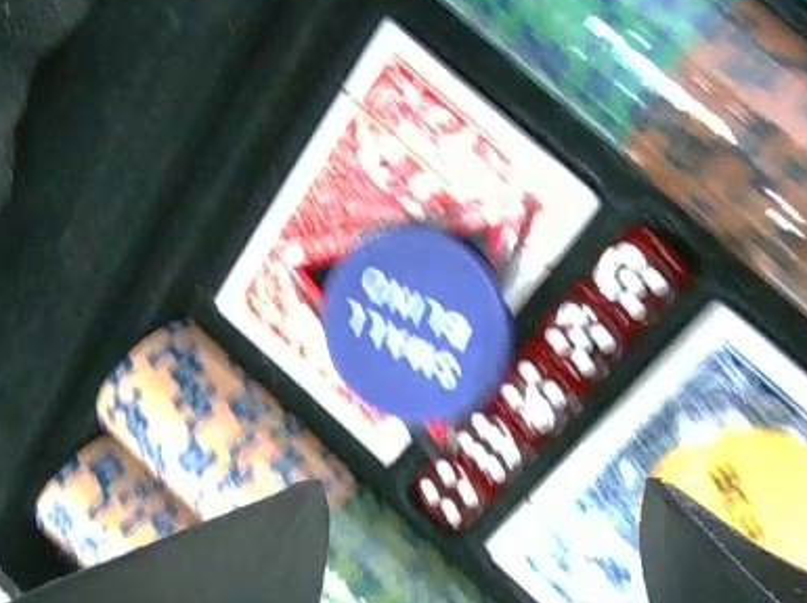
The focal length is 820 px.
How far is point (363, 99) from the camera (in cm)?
19.7
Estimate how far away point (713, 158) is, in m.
0.16
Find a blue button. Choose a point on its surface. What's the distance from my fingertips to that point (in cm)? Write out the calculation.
Where the fingertips would meet: at (481, 504), depth ≈ 14.9 cm
Blue button: at (420, 329), depth ≈ 19.4 cm
Forward = object depth - fingertip depth = 19.4 - 14.9 = 4.5 cm
Right of the fingertips ≈ -1.5 cm
Down from the fingertips ≈ -3.6 cm
Distance = sqrt(forward^2 + right^2 + down^2) = sqrt(4.5^2 + (-1.5)^2 + (-3.6)^2) = 6.0 cm
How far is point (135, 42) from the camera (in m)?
0.17
